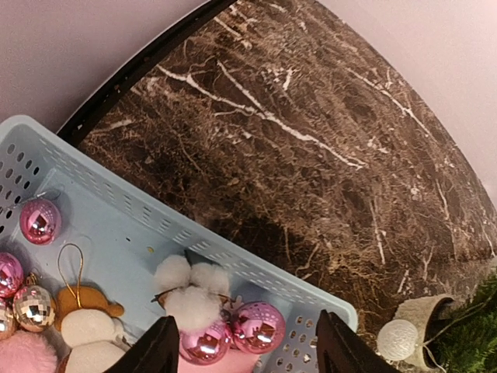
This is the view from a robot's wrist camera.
Were the fluffy white ornament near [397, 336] dragged directly away from the gripper, would it drift right or left in this view?
right
Would rotating the camera to the left push the fluffy white ornament further from the centre of view?
yes
